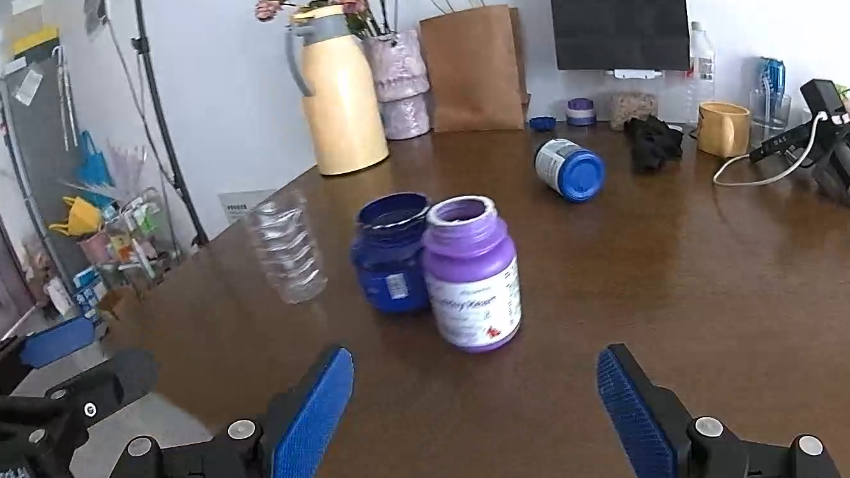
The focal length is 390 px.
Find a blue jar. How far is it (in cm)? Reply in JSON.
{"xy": [390, 223], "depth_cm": 31.4}
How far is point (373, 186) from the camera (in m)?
0.60
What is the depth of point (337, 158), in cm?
66.1
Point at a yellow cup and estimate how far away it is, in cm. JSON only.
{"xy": [724, 125], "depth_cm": 49.8}
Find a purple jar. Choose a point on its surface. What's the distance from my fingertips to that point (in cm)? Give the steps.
Where the fingertips would meet: pixel (478, 350), depth ≈ 12.9 cm
Purple jar: pixel (468, 257), depth ≈ 24.1 cm
Forward = object depth - fingertip depth = 24.1 - 12.9 = 11.2 cm
Right of the fingertips ≈ -0.5 cm
Down from the fingertips ≈ -2.7 cm
Straight-line distance = √(forward² + right² + down²) = √(11.2² + (-0.5)² + (-2.7)²) = 11.5 cm
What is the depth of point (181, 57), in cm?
97.6
